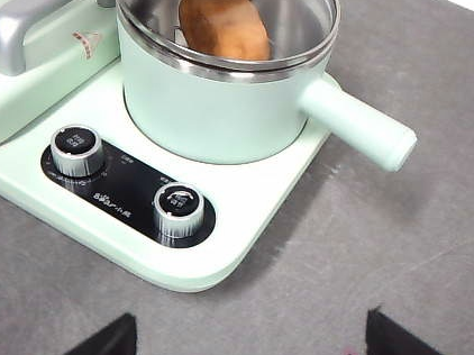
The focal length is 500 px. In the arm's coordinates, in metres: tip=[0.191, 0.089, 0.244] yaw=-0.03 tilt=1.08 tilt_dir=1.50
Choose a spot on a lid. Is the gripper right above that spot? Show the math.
Lid: pixel (303, 7)
Where the gripper would land: below the picture
Gap right in the picture ≈ 0.045 m
Gap up in the picture ≈ 0.307 m
Picture right, in the arm's axes = (cos(yaw), sin(yaw)) = (cos(-0.03), sin(-0.03)) = (1.000, -0.030)
Picture up, in the arm's axes = (-sin(yaw), cos(yaw)) = (0.030, 1.000)
Move = gap right · picture right + gap up · picture up = 0.045 · (1.000, -0.030) + 0.307 · (0.030, 1.000) = (0.054, 0.306) m
Target = tip + move = (0.191, 0.089) + (0.054, 0.306) = (0.245, 0.395) m
Distance to move = √(0.054² + 0.306²) = 0.311 m
Lined up (within 0.02 m)? 0.311 ≥ 0.02, so no
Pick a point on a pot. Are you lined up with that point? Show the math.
Pot: pixel (220, 96)
Where the gripper would land: below the picture
Gap right in the picture ≈ -0.013 m
Gap up in the picture ≈ 0.211 m
Picture right, in the arm's axes = (cos(yaw), sin(yaw)) = (cos(-0.03), sin(-0.03)) = (1.000, -0.030)
Picture up, in the arm's axes = (-sin(yaw), cos(yaw)) = (0.030, 1.000)
Move = gap right · picture right + gap up · picture up = -0.013 · (1.000, -0.030) + 0.211 · (0.030, 1.000) = (-0.007, 0.211) m
Target = tip + move = (0.191, 0.089) + (-0.007, 0.211) = (0.184, 0.300) m
Distance to move = √((-0.007)² + 0.211²) = 0.211 m
Lined up (within 0.02 m)? 0.211 ≥ 0.02, so no
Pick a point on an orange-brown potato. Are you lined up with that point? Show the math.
Orange-brown potato: pixel (224, 24)
Where the gripper would land: below the picture
Gap right in the picture ≈ -0.014 m
Gap up in the picture ≈ 0.271 m
Picture right, in the arm's axes = (cos(yaw), sin(yaw)) = (cos(-0.03), sin(-0.03)) = (1.000, -0.030)
Picture up, in the arm's axes = (-sin(yaw), cos(yaw)) = (0.030, 1.000)
Move = gap right · picture right + gap up · picture up = -0.014 · (1.000, -0.030) + 0.271 · (0.030, 1.000) = (-0.006, 0.271) m
Target = tip + move = (0.191, 0.089) + (-0.006, 0.271) = (0.185, 0.360) m
Distance to move = √((-0.006)² + 0.271²) = 0.271 m
Lined up (within 0.02 m)? 0.271 ≥ 0.02, so no
